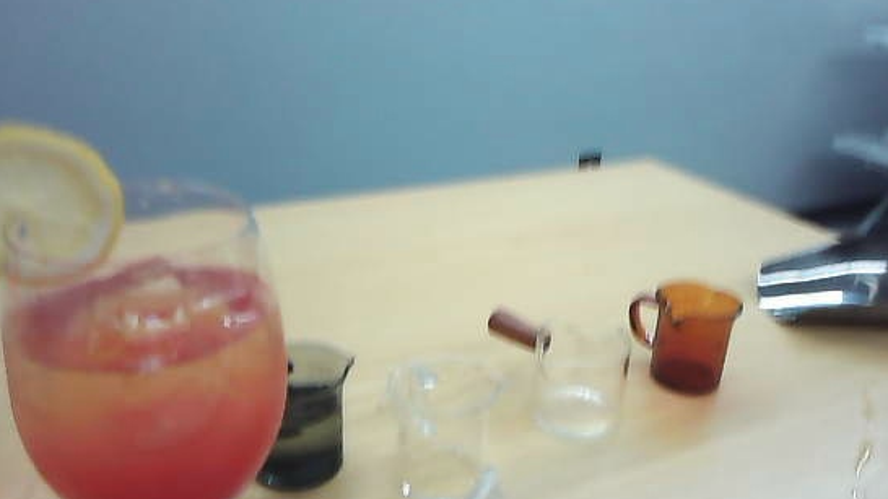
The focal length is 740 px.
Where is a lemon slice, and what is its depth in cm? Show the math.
Pixel: (46, 190)
Opposite edges: (47, 130), (47, 272)
Apparent span = 272 - 130 = 142 px
Physical span ~ 4.0 cm
Distance from the camera = focal length * physical span / apparent span = 740 * 4.0 / 142 = 20.8 cm
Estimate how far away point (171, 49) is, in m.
1.62
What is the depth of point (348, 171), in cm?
197.7
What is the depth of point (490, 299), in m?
0.63
